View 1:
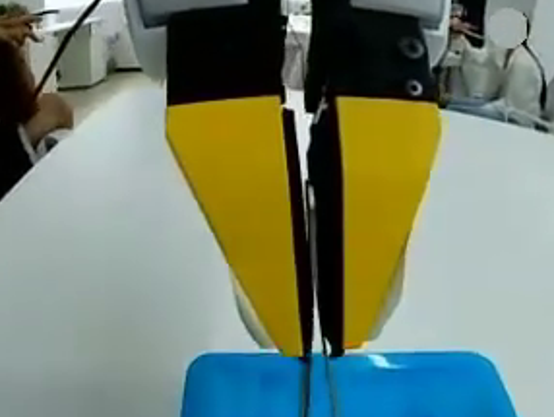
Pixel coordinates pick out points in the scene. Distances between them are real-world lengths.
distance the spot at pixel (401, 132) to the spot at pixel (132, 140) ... 46 centimeters
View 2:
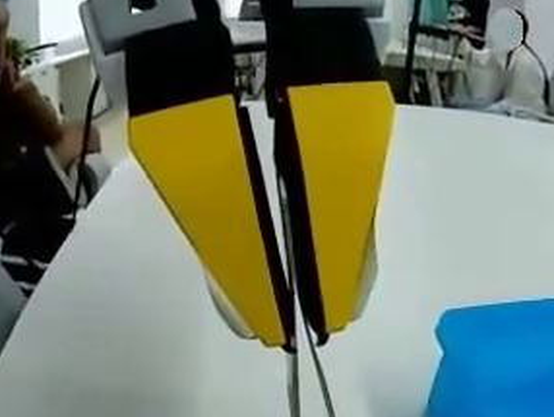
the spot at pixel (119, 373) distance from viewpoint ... 19 centimeters
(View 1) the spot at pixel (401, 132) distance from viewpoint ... 7 centimeters
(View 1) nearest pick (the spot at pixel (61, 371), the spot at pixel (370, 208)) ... the spot at pixel (370, 208)
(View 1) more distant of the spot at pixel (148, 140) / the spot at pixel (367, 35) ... the spot at pixel (148, 140)
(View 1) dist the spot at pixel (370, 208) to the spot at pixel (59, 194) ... 36 centimeters
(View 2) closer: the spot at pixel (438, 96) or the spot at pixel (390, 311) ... the spot at pixel (390, 311)
